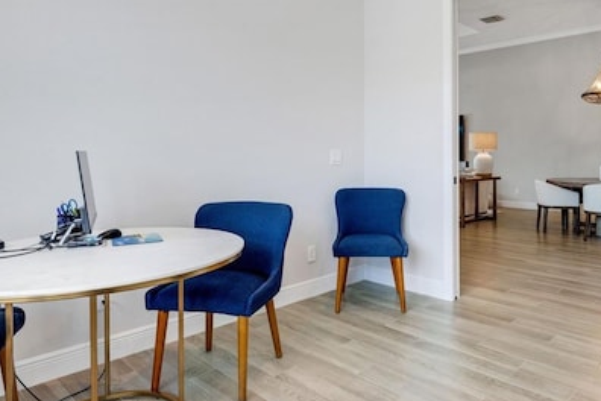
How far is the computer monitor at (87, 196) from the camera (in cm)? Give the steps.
Endpoints: (83, 150), (90, 233)
Real span ≈ 34.6 cm
Span in pixels = √((90 - 83)² + (233 - 150)²) = 83 px
Focal length ≈ 450 px
Depth = focal length · real span / span in pixels = 450 · 34.6 / 83 = 187.6 cm
